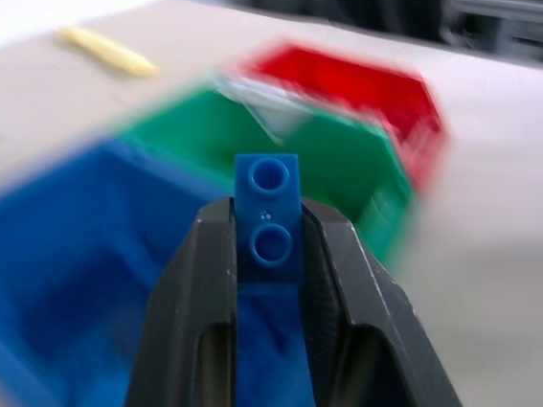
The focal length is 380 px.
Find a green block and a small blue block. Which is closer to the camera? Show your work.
Green block: at (375, 179), depth ≈ 26.1 cm
Small blue block: at (267, 182), depth ≈ 8.9 cm
Compare the depths: 8.9 < 26.1
Answer: small blue block
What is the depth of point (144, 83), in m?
0.48
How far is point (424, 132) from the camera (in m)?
0.32
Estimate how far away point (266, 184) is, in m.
0.09
